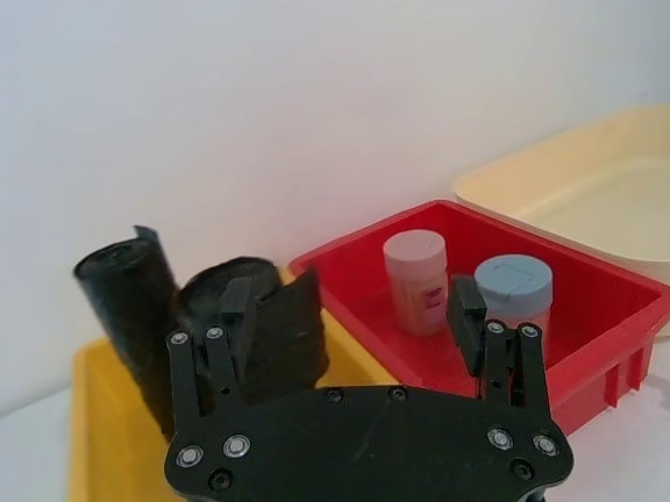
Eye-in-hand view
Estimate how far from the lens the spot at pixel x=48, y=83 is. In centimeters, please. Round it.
Approx. 34 cm.
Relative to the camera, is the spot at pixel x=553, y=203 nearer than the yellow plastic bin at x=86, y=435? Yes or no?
No.
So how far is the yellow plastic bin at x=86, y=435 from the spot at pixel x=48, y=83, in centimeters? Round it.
Approx. 25 cm.
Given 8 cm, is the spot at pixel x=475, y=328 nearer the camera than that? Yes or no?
No.
